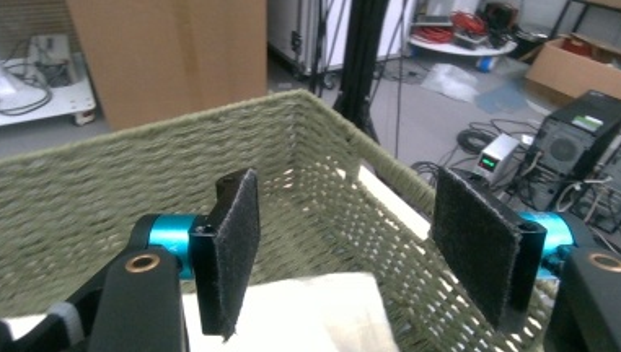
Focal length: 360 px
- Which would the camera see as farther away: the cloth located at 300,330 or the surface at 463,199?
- The cloth located at 300,330 lies farther out.
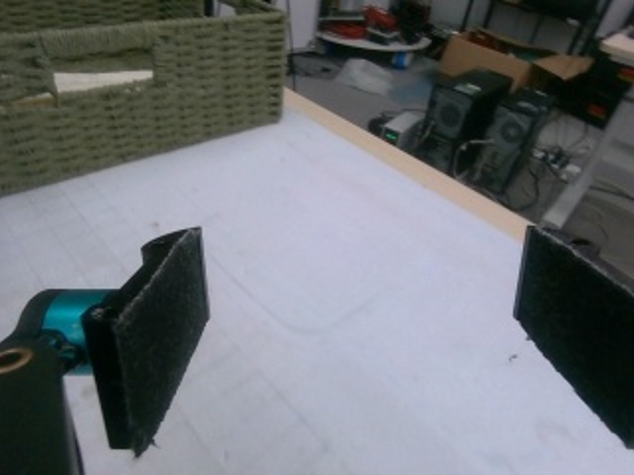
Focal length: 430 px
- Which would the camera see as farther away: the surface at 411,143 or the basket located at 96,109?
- The surface at 411,143 lies farther out.
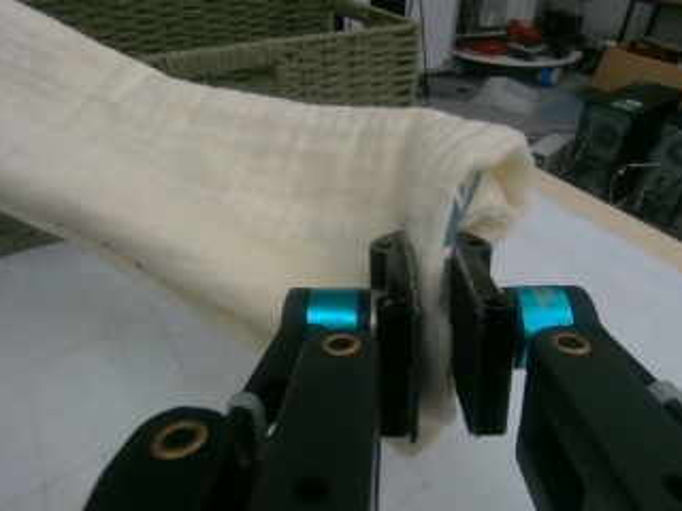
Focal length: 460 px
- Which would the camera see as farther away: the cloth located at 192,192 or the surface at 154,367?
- The surface at 154,367 lies farther out.
